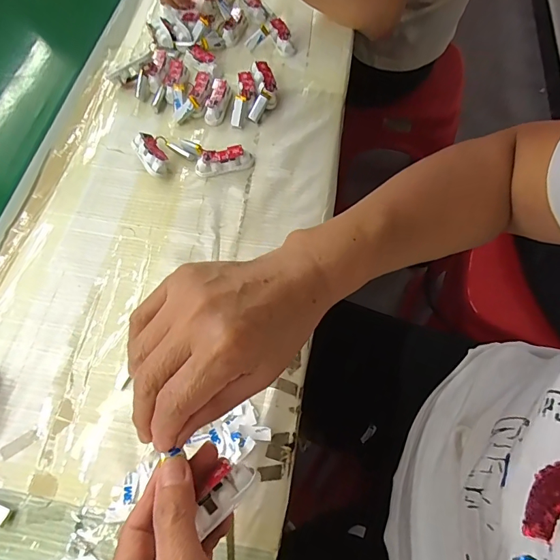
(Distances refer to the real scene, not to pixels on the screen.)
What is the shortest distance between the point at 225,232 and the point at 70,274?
15.7 centimetres

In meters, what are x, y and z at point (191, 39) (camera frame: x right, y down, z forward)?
(-0.116, -0.314, 0.533)

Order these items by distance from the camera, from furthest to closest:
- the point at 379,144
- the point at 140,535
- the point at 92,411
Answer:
the point at 379,144
the point at 92,411
the point at 140,535

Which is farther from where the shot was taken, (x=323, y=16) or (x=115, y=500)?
(x=323, y=16)

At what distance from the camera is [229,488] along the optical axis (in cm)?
23.7

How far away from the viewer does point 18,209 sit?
0.45 meters

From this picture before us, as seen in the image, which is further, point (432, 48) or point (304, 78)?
point (432, 48)

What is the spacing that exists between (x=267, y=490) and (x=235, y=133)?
36.9 cm

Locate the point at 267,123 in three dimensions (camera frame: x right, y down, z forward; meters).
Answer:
(-0.015, -0.185, 0.483)

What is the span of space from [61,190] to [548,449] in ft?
1.60

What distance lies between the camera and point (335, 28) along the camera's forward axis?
1.800 feet

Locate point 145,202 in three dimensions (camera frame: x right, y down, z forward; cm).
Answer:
(-14.3, -8.2, 43.5)

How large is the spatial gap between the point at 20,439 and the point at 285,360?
25.1cm

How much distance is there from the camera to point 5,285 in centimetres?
39.6

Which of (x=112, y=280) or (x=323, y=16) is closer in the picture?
(x=112, y=280)

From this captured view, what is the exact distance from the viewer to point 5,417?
0.34 meters

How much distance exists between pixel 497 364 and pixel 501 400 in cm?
6.3

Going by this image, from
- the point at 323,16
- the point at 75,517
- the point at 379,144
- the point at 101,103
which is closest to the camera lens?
the point at 75,517

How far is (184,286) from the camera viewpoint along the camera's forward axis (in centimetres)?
22.8

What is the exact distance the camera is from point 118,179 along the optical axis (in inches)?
17.73

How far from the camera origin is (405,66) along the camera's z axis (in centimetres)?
79.0

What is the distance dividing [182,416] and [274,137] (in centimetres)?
35.2

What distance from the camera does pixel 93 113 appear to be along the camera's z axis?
0.49m
